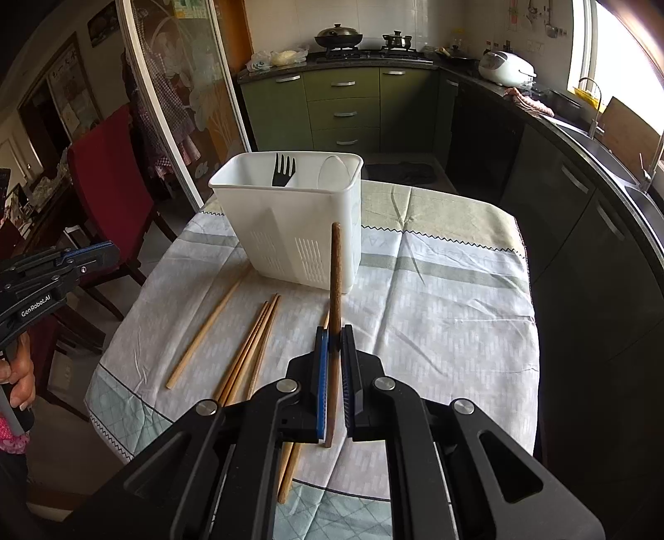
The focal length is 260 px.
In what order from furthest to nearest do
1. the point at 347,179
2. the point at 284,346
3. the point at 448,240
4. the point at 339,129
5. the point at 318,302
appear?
the point at 339,129, the point at 448,240, the point at 318,302, the point at 284,346, the point at 347,179

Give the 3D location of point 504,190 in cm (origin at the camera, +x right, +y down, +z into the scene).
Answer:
(76.5, -36.7, 88.7)

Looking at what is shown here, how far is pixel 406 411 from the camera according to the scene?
6.6 centimetres

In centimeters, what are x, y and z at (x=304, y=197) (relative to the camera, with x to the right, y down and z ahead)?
(-2.0, -6.2, 19.8)

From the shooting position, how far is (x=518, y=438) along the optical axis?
0.180m

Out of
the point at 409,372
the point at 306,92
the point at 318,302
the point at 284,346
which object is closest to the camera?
the point at 409,372

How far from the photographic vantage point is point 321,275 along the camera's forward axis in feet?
0.960

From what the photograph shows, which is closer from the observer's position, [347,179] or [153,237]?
[347,179]

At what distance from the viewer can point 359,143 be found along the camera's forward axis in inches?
64.68

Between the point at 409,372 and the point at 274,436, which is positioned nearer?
the point at 274,436

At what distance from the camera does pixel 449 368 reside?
24.7cm

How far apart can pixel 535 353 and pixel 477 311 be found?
0.333 ft

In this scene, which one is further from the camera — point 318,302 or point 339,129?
point 339,129

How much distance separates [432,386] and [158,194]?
2.448 m

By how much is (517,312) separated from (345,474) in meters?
0.283

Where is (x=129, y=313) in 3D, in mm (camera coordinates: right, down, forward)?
(-338, 67, 332)

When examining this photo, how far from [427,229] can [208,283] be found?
34.0 cm

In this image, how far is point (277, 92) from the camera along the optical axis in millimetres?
1290

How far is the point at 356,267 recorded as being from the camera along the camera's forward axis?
0.309m

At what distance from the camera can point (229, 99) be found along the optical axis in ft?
3.853

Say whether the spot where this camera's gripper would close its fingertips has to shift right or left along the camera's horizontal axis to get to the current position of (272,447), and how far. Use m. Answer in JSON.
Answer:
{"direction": "left", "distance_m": 0.016}

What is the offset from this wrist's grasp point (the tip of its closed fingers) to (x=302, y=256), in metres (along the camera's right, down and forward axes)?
(-0.030, -0.055, 0.142)

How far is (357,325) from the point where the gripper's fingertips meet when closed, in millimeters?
166

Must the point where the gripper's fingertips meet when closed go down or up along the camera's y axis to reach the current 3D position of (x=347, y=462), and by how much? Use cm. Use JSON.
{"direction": "down", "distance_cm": 14.8}

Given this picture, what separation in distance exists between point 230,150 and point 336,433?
1.480 m

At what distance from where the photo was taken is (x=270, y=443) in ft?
0.185

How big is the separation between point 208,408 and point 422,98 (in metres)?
1.843
